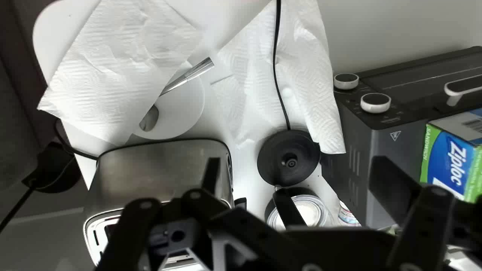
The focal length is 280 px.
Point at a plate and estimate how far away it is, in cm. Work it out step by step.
Pixel: (179, 104)
Edge pixels: (161, 96), (182, 133)
Apparent span = √((182 - 161)² + (133 - 96)²) = 43 px
Actual span ≈ 8.1 cm
Depth = focal length × actual span / apparent span = 280 × 8.1 / 43 = 52.7 cm
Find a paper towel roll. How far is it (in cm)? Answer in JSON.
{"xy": [136, 40], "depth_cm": 46.0}
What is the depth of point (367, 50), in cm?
55.2
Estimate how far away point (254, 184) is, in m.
0.64
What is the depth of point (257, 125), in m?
0.57
